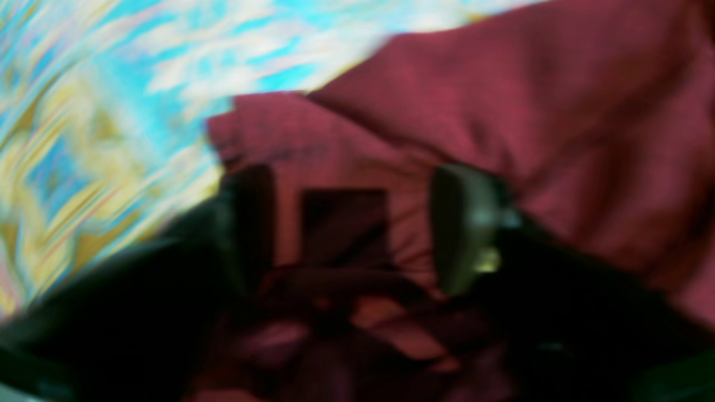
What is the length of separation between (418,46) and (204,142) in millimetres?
100

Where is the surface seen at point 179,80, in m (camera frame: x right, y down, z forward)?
(-0.082, -0.055, 0.135)

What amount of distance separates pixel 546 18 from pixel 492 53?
2.5cm

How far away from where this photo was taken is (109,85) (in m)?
0.139

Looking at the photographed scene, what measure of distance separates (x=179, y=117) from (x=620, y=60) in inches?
7.37

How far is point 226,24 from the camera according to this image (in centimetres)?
13.2

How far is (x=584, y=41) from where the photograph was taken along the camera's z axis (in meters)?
0.120

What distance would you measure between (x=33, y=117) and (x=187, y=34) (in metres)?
0.088

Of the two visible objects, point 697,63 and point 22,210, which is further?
point 22,210

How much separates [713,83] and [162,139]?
22.9 centimetres

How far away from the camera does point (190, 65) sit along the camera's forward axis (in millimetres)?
134

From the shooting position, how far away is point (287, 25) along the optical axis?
0.423 feet

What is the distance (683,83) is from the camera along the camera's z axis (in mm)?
118

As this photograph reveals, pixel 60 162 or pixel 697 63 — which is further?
pixel 60 162

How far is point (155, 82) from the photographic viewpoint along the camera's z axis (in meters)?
0.136

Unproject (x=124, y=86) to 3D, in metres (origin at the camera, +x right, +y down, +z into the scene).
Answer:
(-0.110, -0.054, 0.138)

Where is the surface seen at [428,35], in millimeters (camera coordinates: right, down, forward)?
(27, -68, 123)

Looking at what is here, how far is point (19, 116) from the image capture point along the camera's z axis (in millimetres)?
144

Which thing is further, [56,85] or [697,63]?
[56,85]

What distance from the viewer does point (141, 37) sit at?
13.8 centimetres

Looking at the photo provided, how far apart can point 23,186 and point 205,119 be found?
0.098 metres
